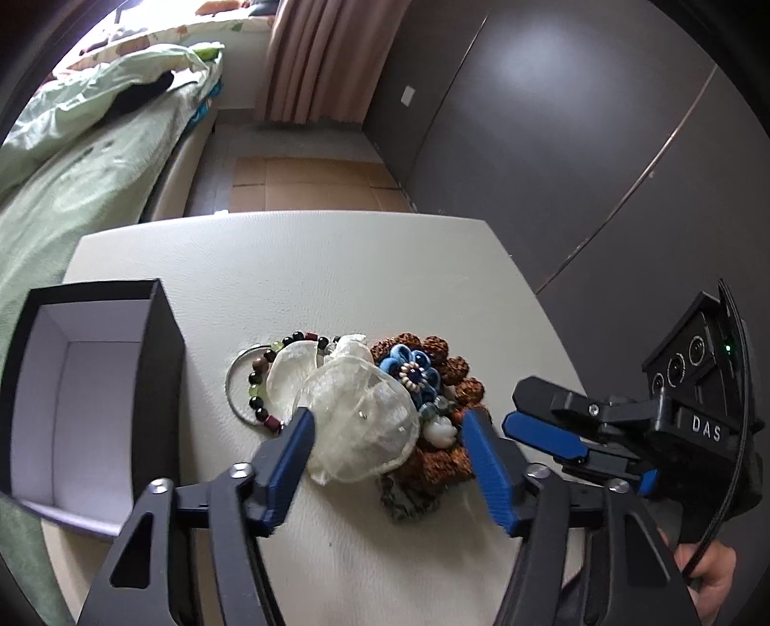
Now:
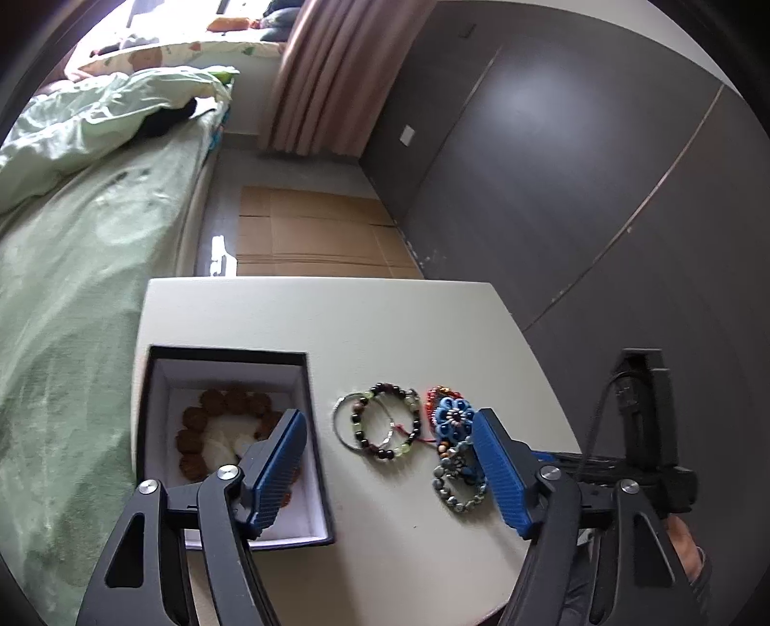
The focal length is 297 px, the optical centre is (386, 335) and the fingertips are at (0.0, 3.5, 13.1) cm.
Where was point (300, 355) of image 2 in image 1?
[151, 283]
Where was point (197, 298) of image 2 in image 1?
[117, 247]
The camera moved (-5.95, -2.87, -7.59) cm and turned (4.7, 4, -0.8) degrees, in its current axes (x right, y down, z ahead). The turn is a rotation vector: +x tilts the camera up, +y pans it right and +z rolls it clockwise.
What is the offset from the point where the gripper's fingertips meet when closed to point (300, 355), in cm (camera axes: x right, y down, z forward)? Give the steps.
Match in image 1: (151, 283)
Lens distortion: too large to triangulate
Depth by eye: about 17.4 cm
Right of the camera: about -5.2 cm
Down from the camera: about 1.2 cm
Offset = (right, down, depth) - fingertips = (-5.2, 1.2, 17.4) - (0.0, 3.5, 13.1) = (-5.2, -2.3, 4.3) cm
Between the fingers? no
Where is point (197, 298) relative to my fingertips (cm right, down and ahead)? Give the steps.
Match in image 1: (117, 247)
Lens distortion: too large to triangulate
Depth by eye: about 22.4 cm
Right of the camera: about -16.8 cm
Down from the camera: about -3.3 cm
Offset = (right, down, depth) - fingertips = (-16.8, -3.3, 22.4) - (0.0, 3.5, 13.1) = (-16.8, -6.8, 9.3) cm
Between the fingers? no
